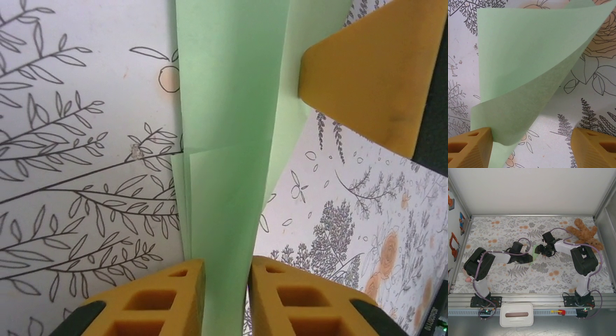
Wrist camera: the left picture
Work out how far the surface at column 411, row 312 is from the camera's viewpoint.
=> around 0.301 m
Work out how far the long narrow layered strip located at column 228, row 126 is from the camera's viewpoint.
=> around 0.090 m
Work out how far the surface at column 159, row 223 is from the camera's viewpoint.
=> around 0.085 m
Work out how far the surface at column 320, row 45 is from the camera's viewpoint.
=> around 0.079 m
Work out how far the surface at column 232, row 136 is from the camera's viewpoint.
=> around 0.090 m
